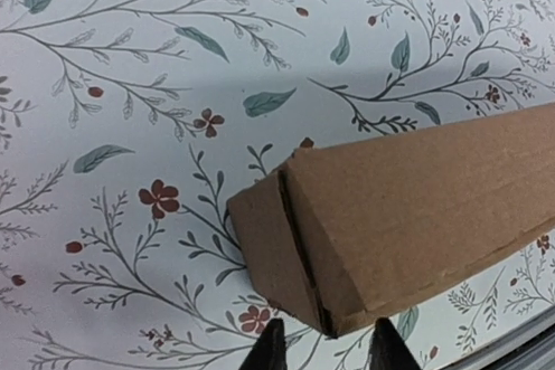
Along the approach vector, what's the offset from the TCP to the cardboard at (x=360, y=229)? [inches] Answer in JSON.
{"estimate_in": 0.6}

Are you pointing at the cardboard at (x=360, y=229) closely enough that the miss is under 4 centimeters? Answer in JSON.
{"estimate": true}

